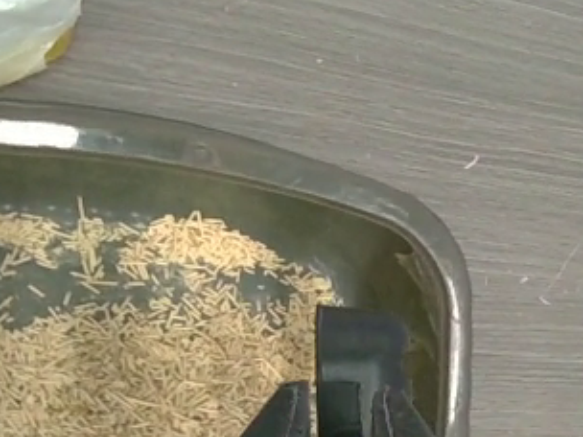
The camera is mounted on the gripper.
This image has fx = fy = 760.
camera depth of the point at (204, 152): 255 millimetres
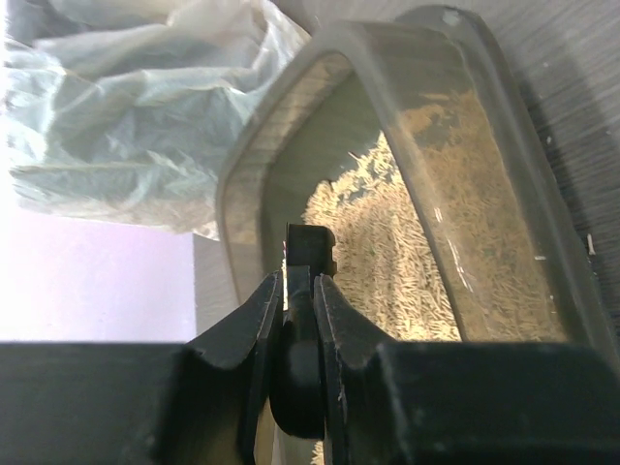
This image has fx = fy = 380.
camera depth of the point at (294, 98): 234 millimetres
